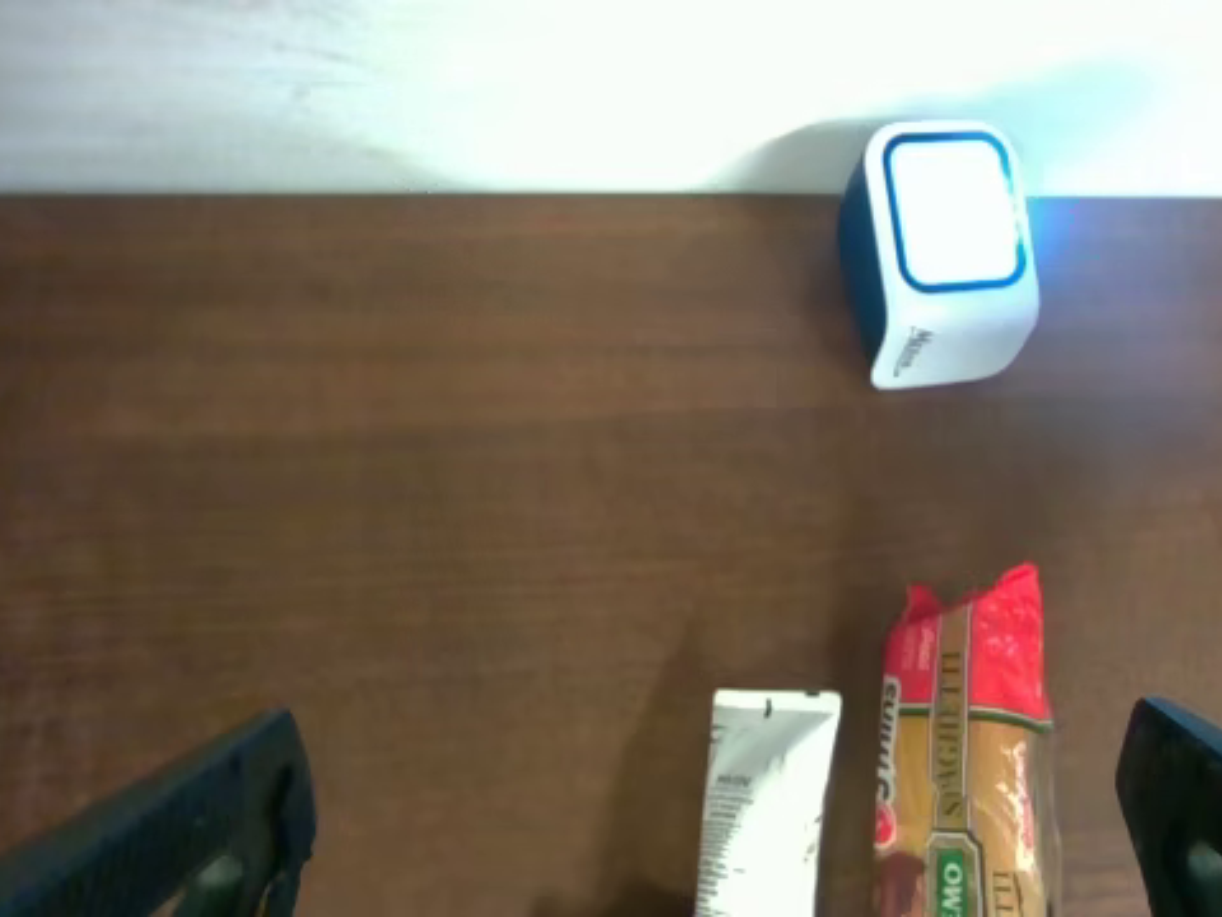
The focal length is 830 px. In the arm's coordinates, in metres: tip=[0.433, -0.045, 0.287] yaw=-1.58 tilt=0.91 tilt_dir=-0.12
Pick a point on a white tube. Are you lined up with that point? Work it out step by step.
White tube: pixel (772, 724)
Spot straight below the gripper: (620, 831)
Gap right in the image ≈ 0.059 m
Gap up in the image ≈ 0.040 m
Image right, in the arm's axes = (cos(yaw), sin(yaw)) = (cos(-1.58), sin(-1.58)) = (-0.009, -1.000)
Image up, in the arm's axes = (-sin(yaw), cos(yaw)) = (1.000, -0.009)
Move = gap right · image right + gap up · image up = 0.059 · (-0.009, -1.000) + 0.040 · (1.000, -0.009) = (0.039, -0.059) m
Goal = tip + move = (0.433, -0.045) + (0.039, -0.059) = (0.472, -0.104) m
Distance to move = √(0.039² + (-0.059)²) = 0.071 m
Lined up (within 0.02 m)? 0.071 ≥ 0.02, so no
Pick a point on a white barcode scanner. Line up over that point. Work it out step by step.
White barcode scanner: pixel (935, 245)
Spot straight below the gripper: (620, 831)
Gap right in the image ≈ 0.146 m
Gap up in the image ≈ 0.285 m
Image right, in the arm's axes = (cos(yaw), sin(yaw)) = (cos(-1.58), sin(-1.58)) = (-0.009, -1.000)
Image up, in the arm's axes = (-sin(yaw), cos(yaw)) = (1.000, -0.009)
Move = gap right · image right + gap up · image up = 0.146 · (-0.009, -1.000) + 0.285 · (1.000, -0.009) = (0.284, -0.149) m
Goal = tip + move = (0.433, -0.045) + (0.284, -0.149) = (0.717, -0.194) m
Distance to move = √(0.284² + (-0.149)²) = 0.321 m
Lined up before the move (within 0.02 m)? 0.321 ≥ 0.02, so no
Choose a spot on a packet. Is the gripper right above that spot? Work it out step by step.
Packet: pixel (963, 760)
Spot straight below the gripper: (620, 831)
Gap right in the image ≈ 0.141 m
Gap up in the image ≈ 0.027 m
Image right, in the arm's axes = (cos(yaw), sin(yaw)) = (cos(-1.58), sin(-1.58)) = (-0.009, -1.000)
Image up, in the arm's axes = (-sin(yaw), cos(yaw)) = (1.000, -0.009)
Move = gap right · image right + gap up · image up = 0.141 · (-0.009, -1.000) + 0.027 · (1.000, -0.009) = (0.026, -0.141) m
Goal = tip + move = (0.433, -0.045) + (0.026, -0.141) = (0.459, -0.186) m
Distance to move = √(0.026² + (-0.141)²) = 0.143 m
Lined up (within 0.02 m)? 0.143 ≥ 0.02, so no
